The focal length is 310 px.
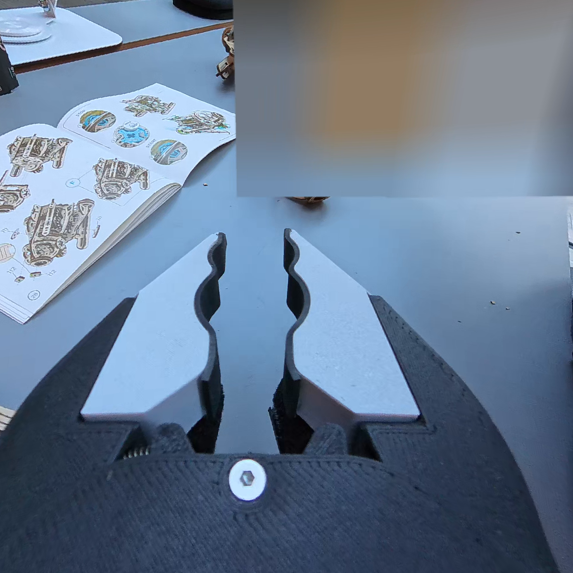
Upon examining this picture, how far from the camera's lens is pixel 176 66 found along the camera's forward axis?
0.393 metres

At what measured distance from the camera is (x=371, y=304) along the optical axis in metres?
0.095

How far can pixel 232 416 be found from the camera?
16.7 centimetres

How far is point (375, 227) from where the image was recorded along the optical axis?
0.936 ft

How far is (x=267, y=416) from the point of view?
17.2 cm

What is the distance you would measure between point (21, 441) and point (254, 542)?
47mm

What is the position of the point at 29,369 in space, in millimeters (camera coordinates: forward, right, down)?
(153, -134, 43)

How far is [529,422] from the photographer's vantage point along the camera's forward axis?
21.0 centimetres

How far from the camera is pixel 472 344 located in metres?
0.234

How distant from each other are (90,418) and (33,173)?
24.0 cm

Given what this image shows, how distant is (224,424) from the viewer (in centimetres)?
16.4

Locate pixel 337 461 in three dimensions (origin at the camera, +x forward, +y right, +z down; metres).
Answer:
(0.056, 0.008, 0.029)

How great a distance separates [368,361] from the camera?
0.256ft

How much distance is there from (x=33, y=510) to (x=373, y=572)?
5.2 cm

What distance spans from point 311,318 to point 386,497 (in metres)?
0.044

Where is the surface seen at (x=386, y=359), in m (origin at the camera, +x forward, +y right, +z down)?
(0.079, 0.023, 0.017)
